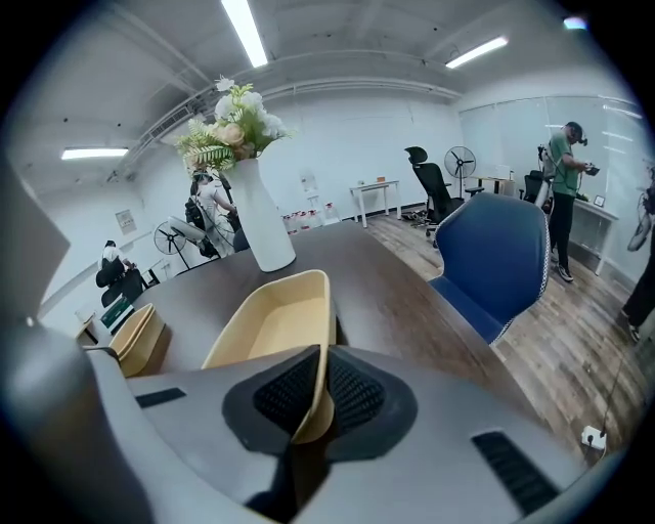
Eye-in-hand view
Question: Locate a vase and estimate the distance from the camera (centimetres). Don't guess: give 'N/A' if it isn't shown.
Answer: <261, 220>, 28.3 cm

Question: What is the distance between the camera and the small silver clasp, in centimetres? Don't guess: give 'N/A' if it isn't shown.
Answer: N/A

